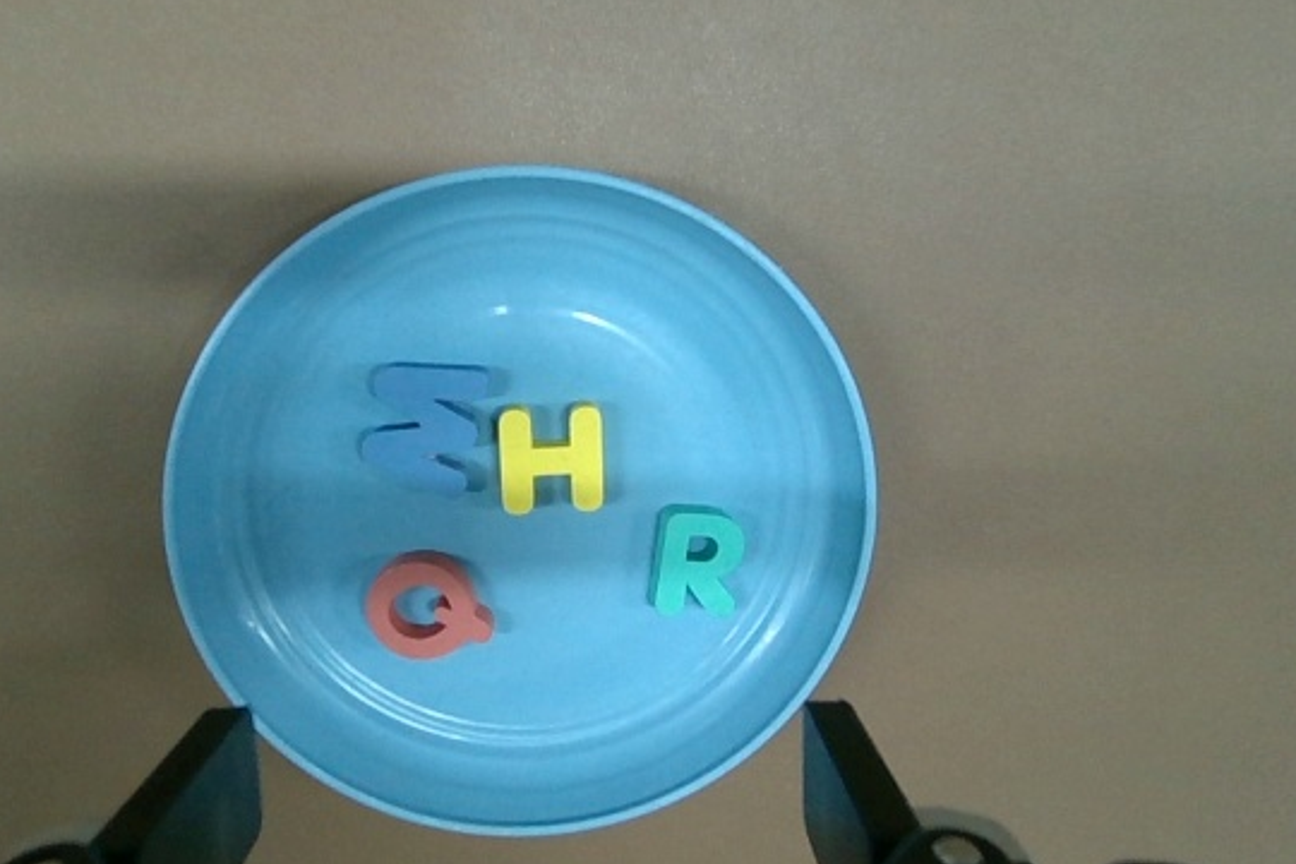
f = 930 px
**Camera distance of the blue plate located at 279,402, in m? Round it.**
0.26 metres

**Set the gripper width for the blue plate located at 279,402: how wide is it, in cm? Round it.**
20 centimetres

